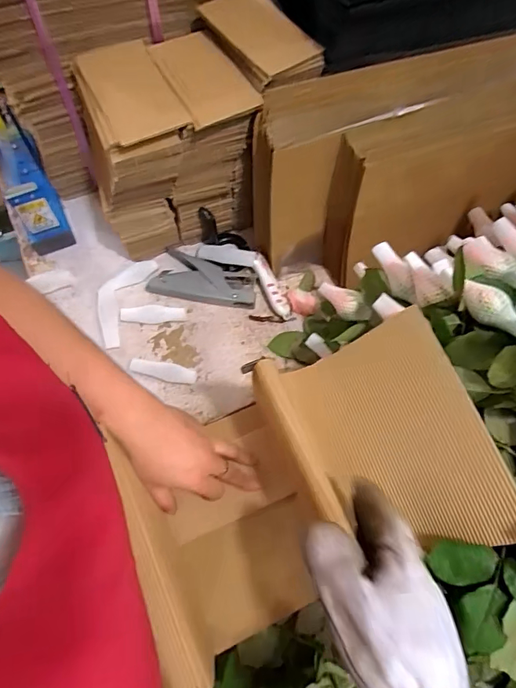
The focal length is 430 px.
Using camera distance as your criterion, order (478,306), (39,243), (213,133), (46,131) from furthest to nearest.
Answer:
(39,243) > (46,131) > (213,133) > (478,306)

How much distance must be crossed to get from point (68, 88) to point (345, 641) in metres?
0.62

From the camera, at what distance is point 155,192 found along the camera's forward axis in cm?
51.9

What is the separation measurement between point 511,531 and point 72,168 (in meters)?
0.68

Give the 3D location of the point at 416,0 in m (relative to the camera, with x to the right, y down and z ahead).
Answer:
(0.163, -0.353, 0.444)

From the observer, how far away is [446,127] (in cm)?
49.1

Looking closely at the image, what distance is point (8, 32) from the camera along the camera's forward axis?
443mm

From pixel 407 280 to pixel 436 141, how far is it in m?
0.17

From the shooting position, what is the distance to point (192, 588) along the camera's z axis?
42.7 cm

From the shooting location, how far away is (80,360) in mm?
358

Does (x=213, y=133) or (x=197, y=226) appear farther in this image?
(x=197, y=226)

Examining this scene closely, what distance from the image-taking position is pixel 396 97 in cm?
48.7

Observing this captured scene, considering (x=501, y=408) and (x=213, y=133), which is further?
(x=213, y=133)

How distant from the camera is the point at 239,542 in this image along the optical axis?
0.45 meters

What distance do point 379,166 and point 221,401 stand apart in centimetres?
34.1

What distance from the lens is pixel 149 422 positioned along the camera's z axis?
374 millimetres

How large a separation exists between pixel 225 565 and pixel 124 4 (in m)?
0.61

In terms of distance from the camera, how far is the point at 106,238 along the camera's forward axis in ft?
2.15

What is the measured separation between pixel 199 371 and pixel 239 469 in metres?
0.17

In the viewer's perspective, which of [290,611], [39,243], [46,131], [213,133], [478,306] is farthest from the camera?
[39,243]

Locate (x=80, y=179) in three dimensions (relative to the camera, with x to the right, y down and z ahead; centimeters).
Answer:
(-26.8, -24.9, 63.7)

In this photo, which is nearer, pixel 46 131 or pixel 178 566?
pixel 178 566

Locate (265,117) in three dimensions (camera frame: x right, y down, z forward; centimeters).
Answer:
(0.8, -24.9, 47.0)
